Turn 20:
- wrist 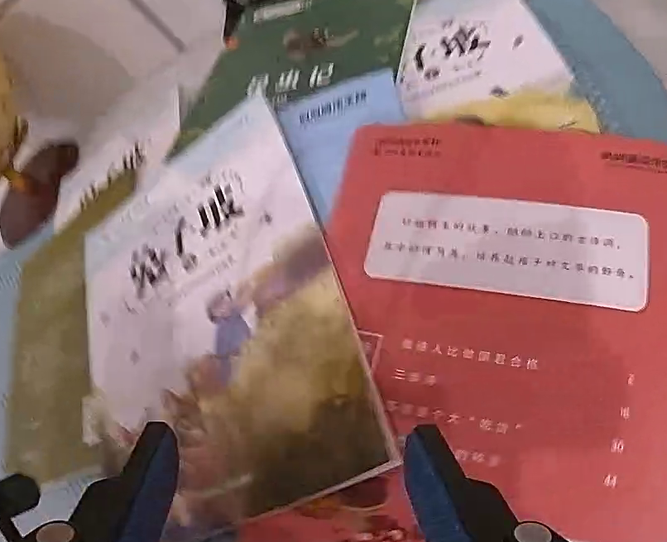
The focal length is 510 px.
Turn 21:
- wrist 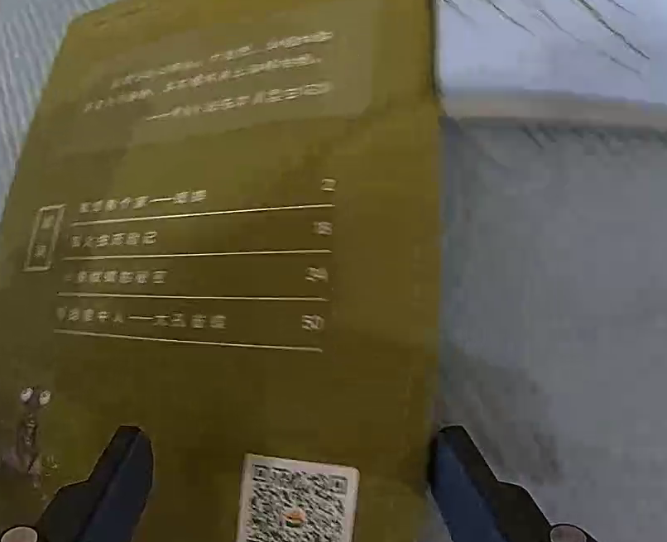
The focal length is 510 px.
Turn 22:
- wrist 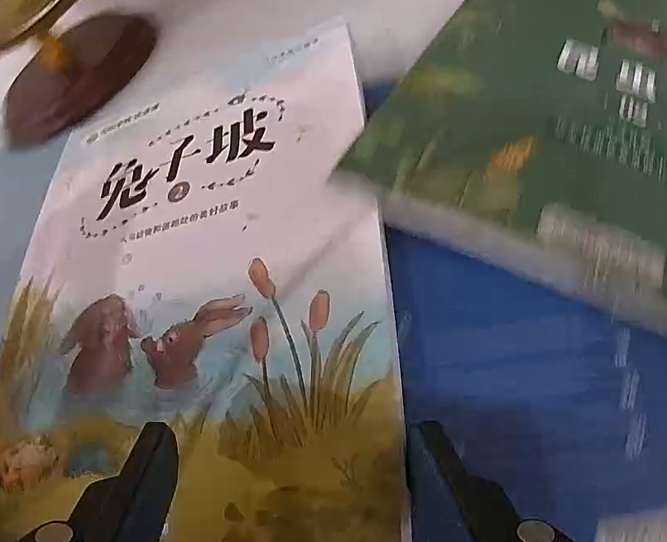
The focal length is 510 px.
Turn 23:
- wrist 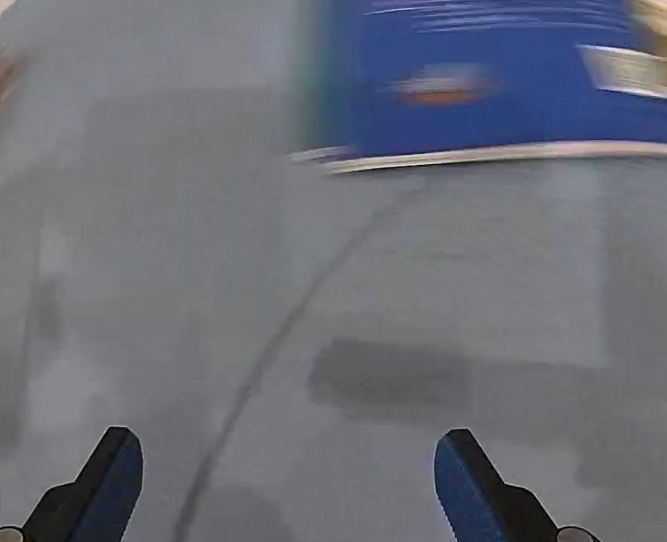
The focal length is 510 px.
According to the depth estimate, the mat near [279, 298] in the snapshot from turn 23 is 0.186 meters from the camera.
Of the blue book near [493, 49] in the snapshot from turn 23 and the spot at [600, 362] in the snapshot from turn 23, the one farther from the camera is the blue book near [493, 49] in the snapshot from turn 23.
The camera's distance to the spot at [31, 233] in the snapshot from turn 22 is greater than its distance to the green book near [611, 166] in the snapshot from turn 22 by 0.081 meters.
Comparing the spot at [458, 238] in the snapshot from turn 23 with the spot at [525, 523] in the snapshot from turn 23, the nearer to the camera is the spot at [525, 523] in the snapshot from turn 23.
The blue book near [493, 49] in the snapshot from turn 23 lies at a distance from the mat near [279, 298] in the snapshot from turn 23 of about 0.145 meters.
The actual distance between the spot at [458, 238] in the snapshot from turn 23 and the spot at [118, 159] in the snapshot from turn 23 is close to 0.170 meters.
